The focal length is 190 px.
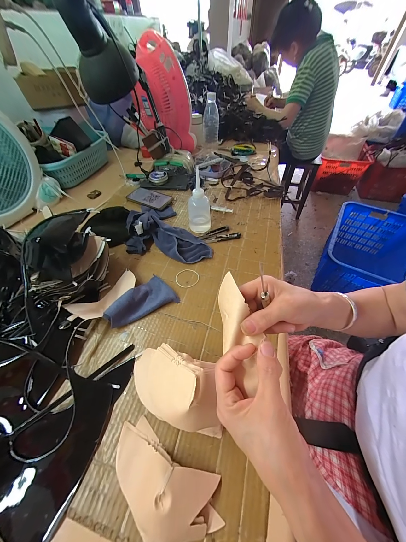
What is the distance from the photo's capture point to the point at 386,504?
0.202 meters

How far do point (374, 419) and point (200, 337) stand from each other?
26.1 cm

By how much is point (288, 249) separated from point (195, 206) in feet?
4.245

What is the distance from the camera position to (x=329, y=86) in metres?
1.064

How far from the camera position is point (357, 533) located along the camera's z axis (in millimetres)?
171

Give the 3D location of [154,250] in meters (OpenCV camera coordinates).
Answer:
(-0.134, -0.056, 0.529)

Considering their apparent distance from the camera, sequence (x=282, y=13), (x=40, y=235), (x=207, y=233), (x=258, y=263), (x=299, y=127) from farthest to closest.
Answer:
1. (x=299, y=127)
2. (x=282, y=13)
3. (x=207, y=233)
4. (x=258, y=263)
5. (x=40, y=235)

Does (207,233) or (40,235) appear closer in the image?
(40,235)

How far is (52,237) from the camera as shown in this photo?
34.7cm

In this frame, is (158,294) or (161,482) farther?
(158,294)

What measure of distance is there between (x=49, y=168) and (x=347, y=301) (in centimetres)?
93.6

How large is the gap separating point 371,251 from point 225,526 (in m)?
1.785

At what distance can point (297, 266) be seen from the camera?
1.466 metres

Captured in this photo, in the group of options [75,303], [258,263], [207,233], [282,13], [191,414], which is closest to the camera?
[191,414]

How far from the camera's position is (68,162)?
27.56 inches

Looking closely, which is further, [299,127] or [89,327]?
[299,127]

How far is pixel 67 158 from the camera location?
0.695 metres

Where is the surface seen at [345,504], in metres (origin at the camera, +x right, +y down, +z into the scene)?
(0.176, 0.290, 0.237)

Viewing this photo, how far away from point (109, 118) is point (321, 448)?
1284mm

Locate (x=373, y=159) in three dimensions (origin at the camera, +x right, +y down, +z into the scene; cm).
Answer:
(155.6, -101.3, 174.1)

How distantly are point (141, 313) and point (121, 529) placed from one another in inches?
11.36

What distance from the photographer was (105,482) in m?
0.263

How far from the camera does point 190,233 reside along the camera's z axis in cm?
54.6
